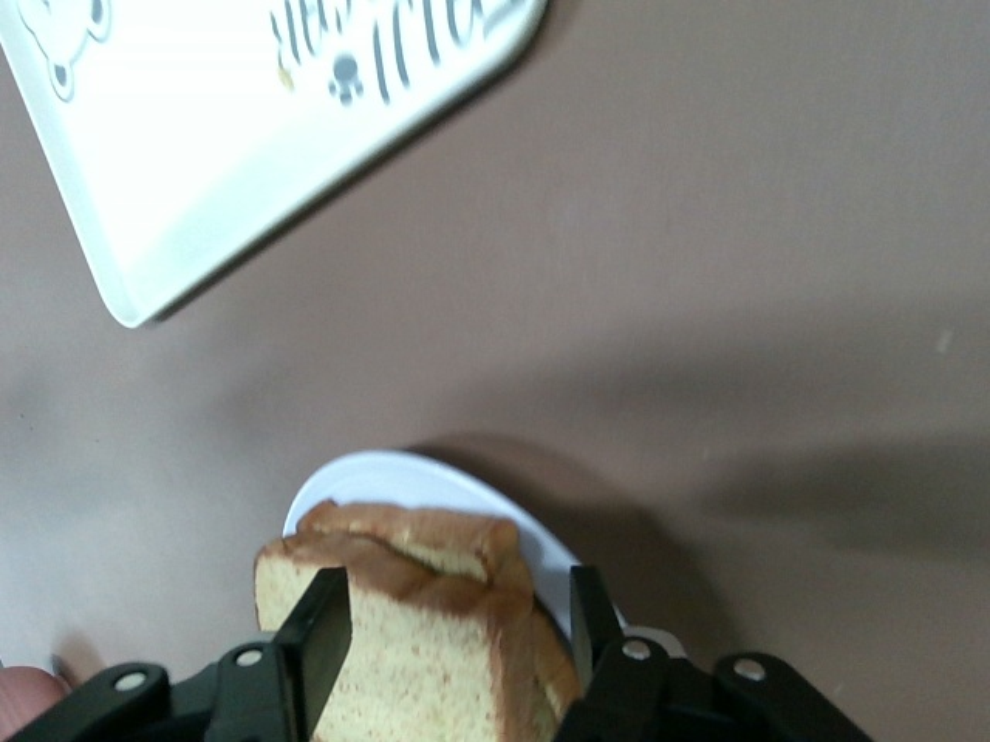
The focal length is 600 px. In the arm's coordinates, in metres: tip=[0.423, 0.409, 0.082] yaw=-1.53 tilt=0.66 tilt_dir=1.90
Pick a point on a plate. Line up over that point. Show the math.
Plate: at (372, 472)
Going straight down, the gripper lands at: (599, 476)
Error right in the image ≈ -0.088 m
Error up in the image ≈ -0.009 m
Image right, in the arm's axes = (cos(yaw), sin(yaw)) = (cos(-1.53), sin(-1.53)) = (0.041, -0.999)
Image up, in the arm's axes = (-sin(yaw), cos(yaw)) = (0.999, 0.041)
Move = error right · image right + error up · image up = -0.088 · (0.041, -0.999) + (-0.009) · (0.999, 0.041) = (-0.013, 0.088) m
Target = tip + move = (0.423, 0.409) + (-0.013, 0.088) = (0.410, 0.497) m
Length of the move = √((-0.013)² + 0.088²) = 0.089 m
Lined up before the move (within 0.02 m)? 0.089 ≥ 0.02, so no
